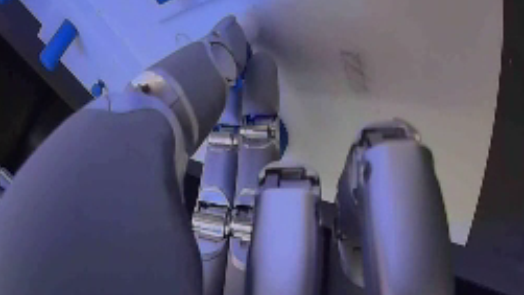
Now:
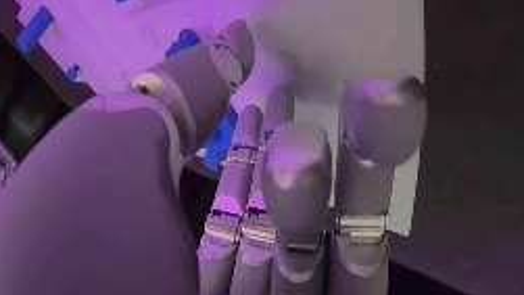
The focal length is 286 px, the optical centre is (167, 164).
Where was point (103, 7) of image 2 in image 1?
[134, 15]
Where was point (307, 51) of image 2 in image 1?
[374, 51]
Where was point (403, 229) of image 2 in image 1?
[460, 238]
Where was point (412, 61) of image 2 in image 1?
[486, 57]
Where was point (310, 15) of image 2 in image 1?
[379, 11]
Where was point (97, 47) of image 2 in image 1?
[126, 61]
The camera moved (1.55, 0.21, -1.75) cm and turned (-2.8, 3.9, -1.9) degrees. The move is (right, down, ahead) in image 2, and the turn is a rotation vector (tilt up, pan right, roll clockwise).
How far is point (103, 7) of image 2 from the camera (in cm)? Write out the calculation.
In image 1: (134, 15)
Lens distortion: too large to triangulate
Estimated depth ~ 19.8 cm
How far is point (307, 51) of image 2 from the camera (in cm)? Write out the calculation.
In image 1: (374, 51)
Lens distortion: too large to triangulate
Estimated depth ~ 11.7 cm
